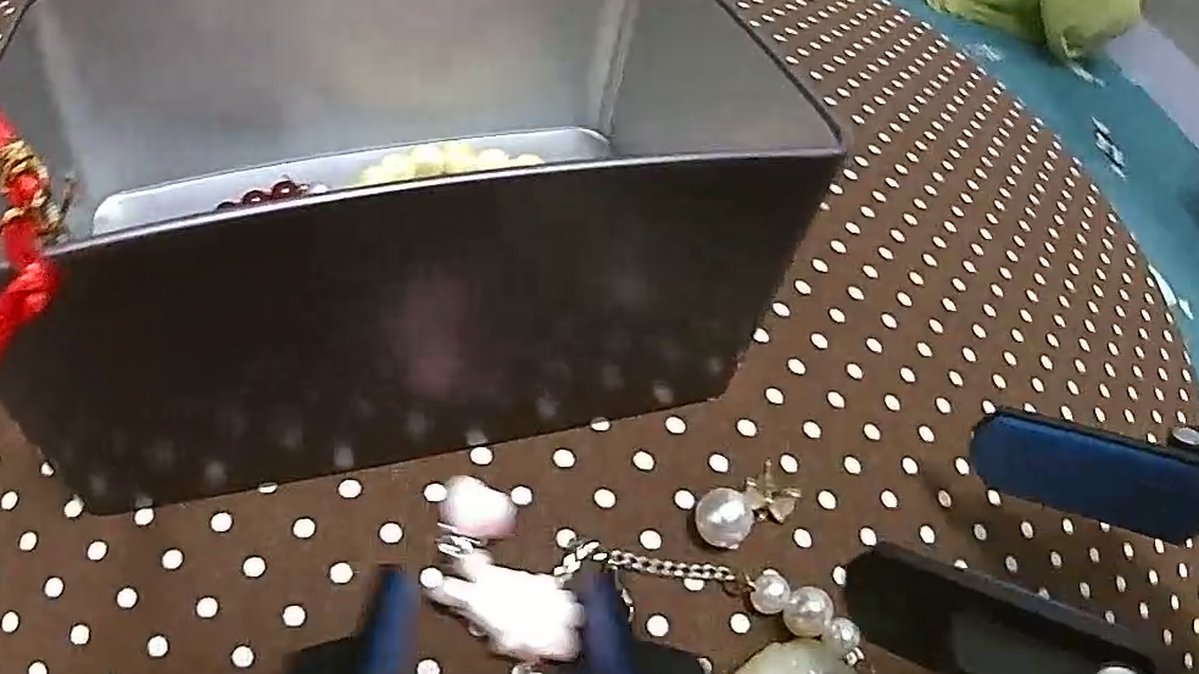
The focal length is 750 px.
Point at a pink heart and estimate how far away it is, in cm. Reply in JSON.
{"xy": [479, 505], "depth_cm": 13.2}
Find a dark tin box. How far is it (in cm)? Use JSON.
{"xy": [375, 301], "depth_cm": 10.5}
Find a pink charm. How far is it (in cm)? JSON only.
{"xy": [509, 608], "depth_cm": 12.3}
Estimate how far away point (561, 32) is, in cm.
17.3
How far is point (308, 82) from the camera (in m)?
0.167
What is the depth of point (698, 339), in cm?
13.7
